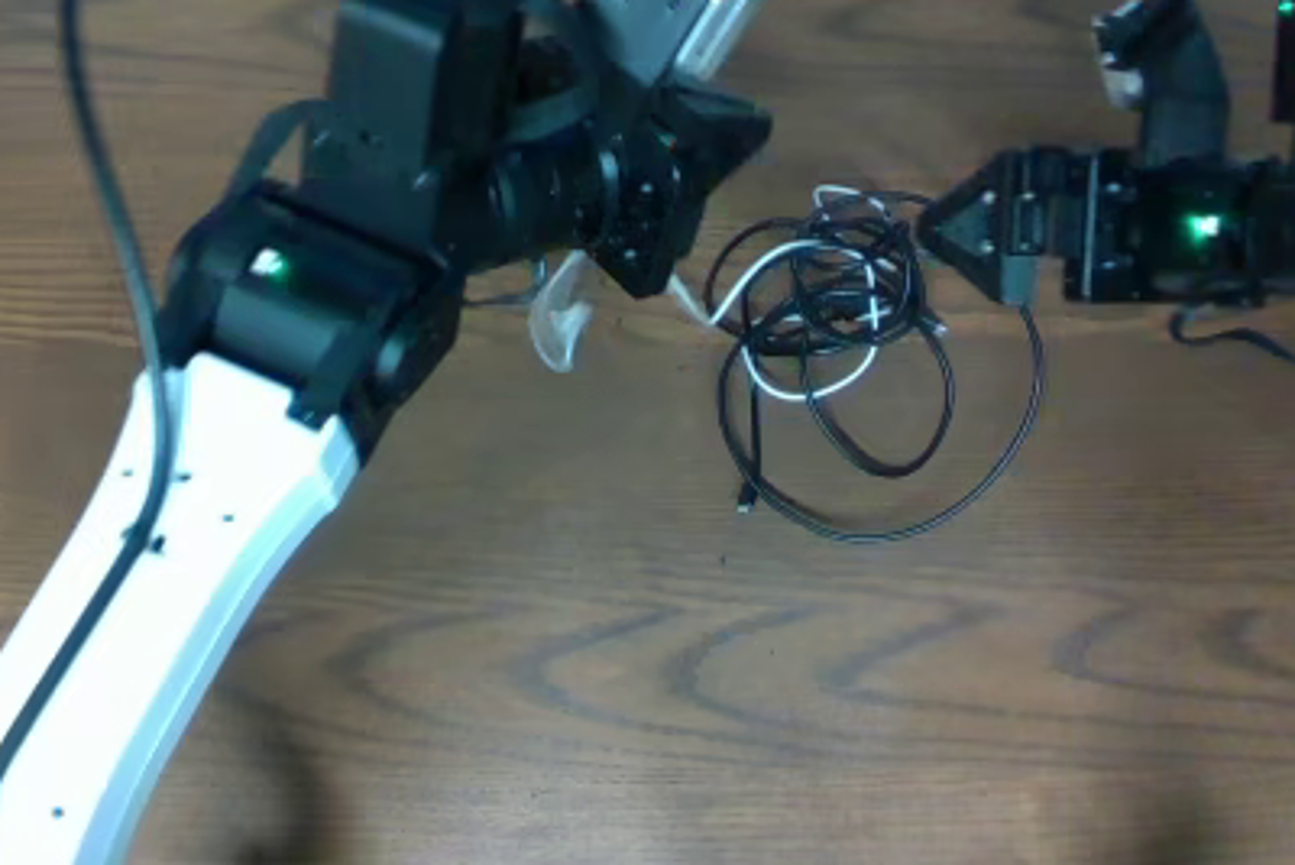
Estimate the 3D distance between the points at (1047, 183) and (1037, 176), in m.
0.007
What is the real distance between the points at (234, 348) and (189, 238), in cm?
5.2
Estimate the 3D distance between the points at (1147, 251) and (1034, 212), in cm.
4.9
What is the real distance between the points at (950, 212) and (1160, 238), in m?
0.10
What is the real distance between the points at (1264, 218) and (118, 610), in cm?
44.8
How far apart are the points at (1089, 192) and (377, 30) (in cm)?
32.2
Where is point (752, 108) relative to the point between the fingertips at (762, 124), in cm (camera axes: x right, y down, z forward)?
-0.6, -0.3, -1.7
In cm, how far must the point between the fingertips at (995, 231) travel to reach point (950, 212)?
6.0
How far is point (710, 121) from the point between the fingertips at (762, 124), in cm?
7.2
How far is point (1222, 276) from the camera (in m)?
0.60
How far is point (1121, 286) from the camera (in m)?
0.64
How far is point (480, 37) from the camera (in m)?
0.47
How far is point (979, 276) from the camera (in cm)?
65.5
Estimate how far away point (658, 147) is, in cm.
55.1
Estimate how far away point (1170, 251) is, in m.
0.61
